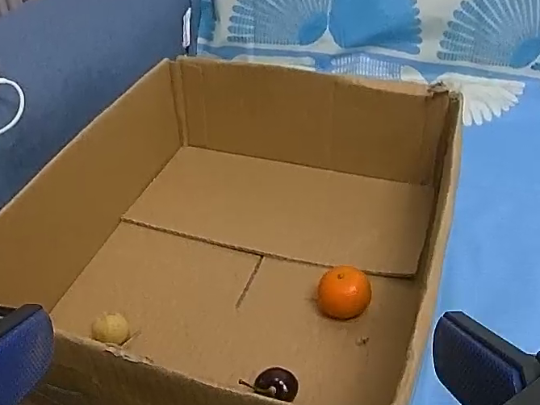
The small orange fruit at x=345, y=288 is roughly 39 millimetres across.
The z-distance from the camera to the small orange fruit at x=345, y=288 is 420 millimetres.
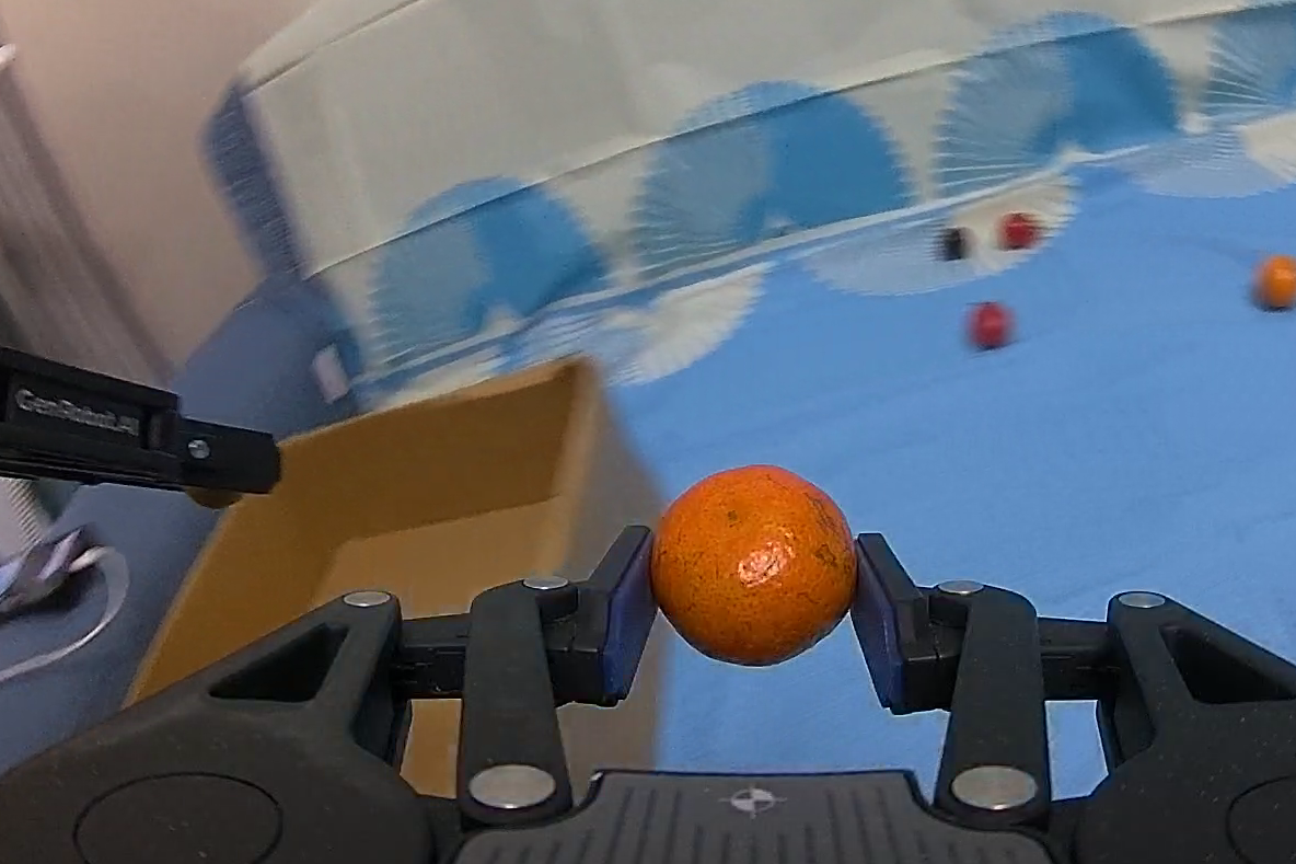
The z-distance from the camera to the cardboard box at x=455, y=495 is 563 millimetres.
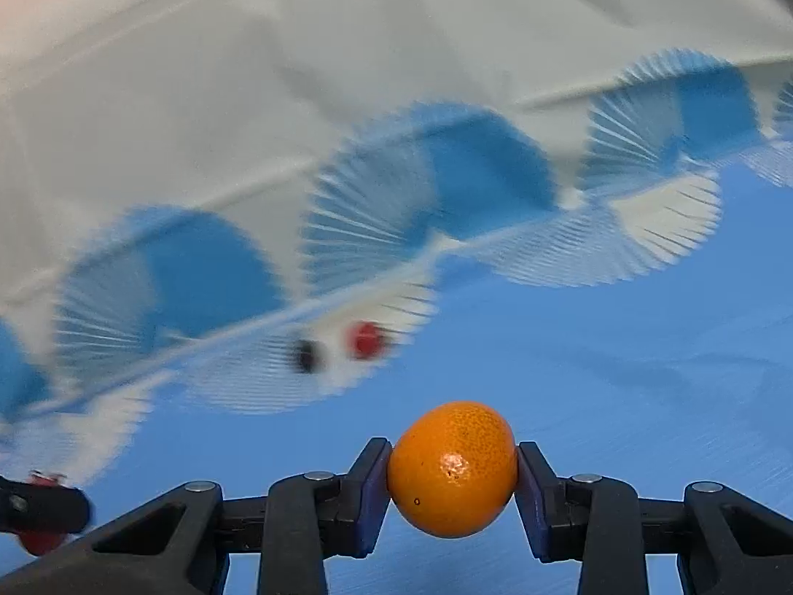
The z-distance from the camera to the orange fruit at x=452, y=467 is 121 millimetres.
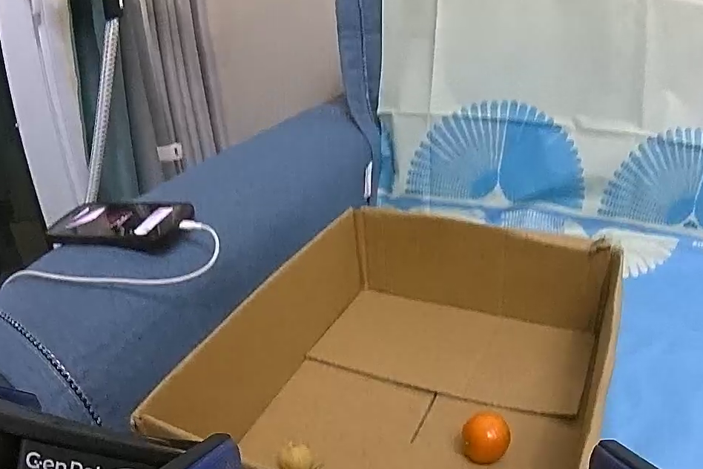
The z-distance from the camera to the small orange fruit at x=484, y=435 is 418 millimetres.
